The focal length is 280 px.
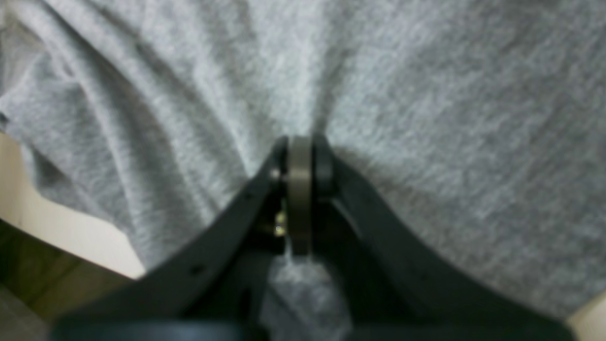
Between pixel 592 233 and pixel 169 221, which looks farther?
pixel 169 221

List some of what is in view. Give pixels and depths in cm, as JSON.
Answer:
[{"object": "t-shirt", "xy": [415, 89], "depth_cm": 10.7}]

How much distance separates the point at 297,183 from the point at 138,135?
10.9 centimetres

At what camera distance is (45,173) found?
0.19 metres

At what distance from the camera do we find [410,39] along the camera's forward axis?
108 mm

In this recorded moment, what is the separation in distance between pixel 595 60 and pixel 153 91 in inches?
7.24

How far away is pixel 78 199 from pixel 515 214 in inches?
9.31

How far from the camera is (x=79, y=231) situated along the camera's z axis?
194 millimetres

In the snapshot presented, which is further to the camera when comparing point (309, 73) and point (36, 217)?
point (36, 217)

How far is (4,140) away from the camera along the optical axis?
0.734 feet

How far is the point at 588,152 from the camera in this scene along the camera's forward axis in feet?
0.29

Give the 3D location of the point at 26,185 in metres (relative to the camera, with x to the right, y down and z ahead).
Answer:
(-0.211, 0.011, 0.217)

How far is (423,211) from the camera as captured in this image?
4.25 inches

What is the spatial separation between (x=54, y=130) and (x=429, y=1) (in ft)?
0.68

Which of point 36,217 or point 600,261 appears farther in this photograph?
point 36,217

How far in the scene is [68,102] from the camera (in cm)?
17.1

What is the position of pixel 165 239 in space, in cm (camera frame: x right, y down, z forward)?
(-6.8, 3.4, 14.1)

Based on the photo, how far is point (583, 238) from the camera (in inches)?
3.54
